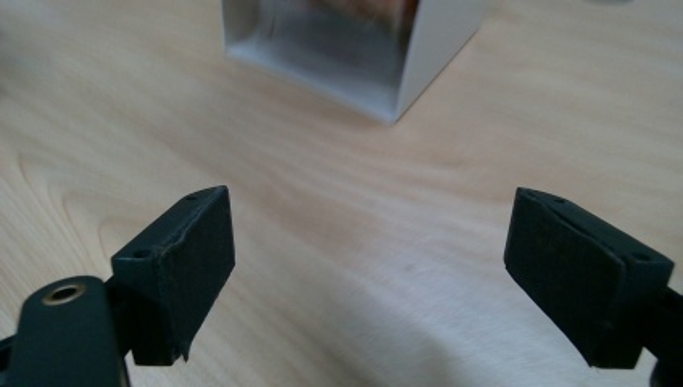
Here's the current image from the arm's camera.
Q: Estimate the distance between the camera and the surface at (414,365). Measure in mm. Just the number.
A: 123
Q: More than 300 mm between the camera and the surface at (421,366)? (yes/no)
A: No
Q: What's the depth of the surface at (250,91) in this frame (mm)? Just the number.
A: 220
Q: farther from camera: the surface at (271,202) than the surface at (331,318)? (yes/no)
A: Yes
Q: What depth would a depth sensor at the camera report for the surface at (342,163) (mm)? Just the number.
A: 181
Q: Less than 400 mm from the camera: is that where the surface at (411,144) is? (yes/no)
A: Yes
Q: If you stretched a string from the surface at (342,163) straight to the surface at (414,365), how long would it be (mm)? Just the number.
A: 99
